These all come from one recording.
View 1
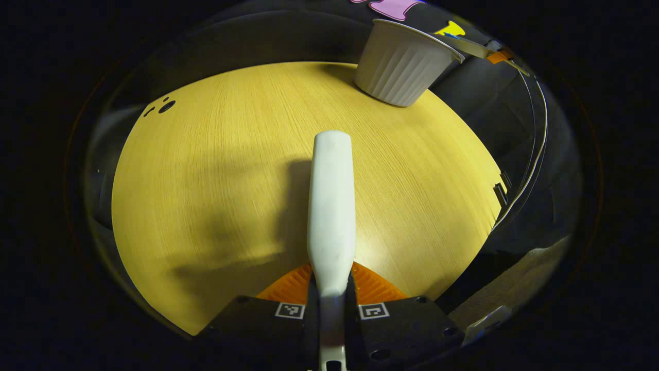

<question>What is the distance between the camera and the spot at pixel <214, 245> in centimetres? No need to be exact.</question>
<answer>around 14cm</answer>
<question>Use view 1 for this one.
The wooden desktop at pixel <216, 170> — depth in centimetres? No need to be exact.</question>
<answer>around 17cm</answer>
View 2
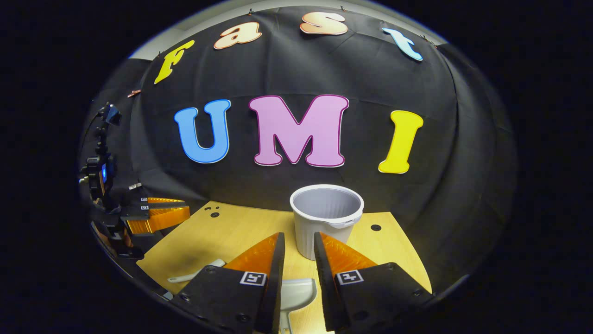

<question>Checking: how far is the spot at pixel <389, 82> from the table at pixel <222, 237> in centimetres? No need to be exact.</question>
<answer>around 96cm</answer>
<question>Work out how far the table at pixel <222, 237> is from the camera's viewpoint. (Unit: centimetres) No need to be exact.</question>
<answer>around 52cm</answer>
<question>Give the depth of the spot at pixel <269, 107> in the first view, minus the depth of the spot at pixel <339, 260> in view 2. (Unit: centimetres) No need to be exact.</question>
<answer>14cm</answer>
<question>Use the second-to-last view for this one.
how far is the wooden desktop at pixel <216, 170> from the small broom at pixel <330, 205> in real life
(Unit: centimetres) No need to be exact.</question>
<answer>around 16cm</answer>
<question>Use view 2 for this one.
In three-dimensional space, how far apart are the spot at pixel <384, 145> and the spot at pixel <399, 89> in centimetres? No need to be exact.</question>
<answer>around 27cm</answer>
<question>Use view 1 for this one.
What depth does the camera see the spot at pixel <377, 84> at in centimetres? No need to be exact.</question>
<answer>around 28cm</answer>
